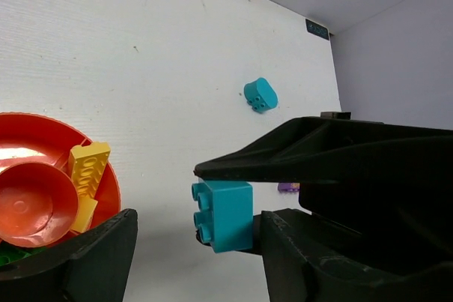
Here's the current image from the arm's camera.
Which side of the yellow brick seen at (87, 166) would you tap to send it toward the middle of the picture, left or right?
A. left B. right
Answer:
A
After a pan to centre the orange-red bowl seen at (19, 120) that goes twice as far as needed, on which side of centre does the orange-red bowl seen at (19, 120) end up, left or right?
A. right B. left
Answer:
A
